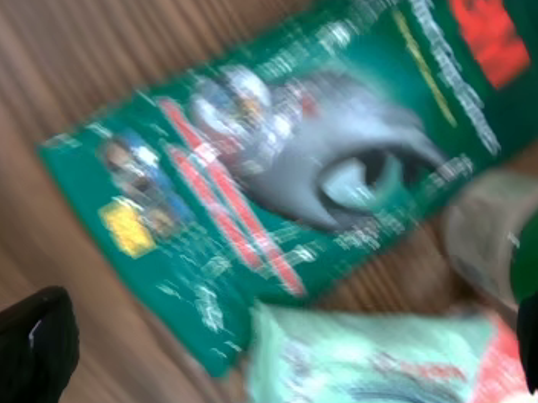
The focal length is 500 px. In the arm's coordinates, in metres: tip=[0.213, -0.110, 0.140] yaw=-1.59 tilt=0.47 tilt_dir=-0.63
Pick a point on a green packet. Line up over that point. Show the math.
Green packet: pixel (266, 167)
Going straight down, the gripper lands at: (217, 189)
Gap right in the picture: about 0.023 m
Gap up in the picture: about 0.009 m
Picture right, in the arm's axes = (cos(yaw), sin(yaw)) = (cos(-1.59), sin(-1.59)) = (-0.019, -1.000)
Picture up, in the arm's axes = (-sin(yaw), cos(yaw)) = (1.000, -0.019)
Move = gap right * picture right + gap up * picture up = 0.023 * (-0.019, -1.000) + 0.009 * (1.000, -0.019) = (0.009, -0.023) m
New position = tip + move = (0.213, -0.110) + (0.009, -0.023) = (0.222, -0.133) m
Distance to move = sqrt(0.009^2 + (-0.023)^2) = 0.025 m
Lined up before the move (within 0.02 m)? 0.025 >= 0.02, so no
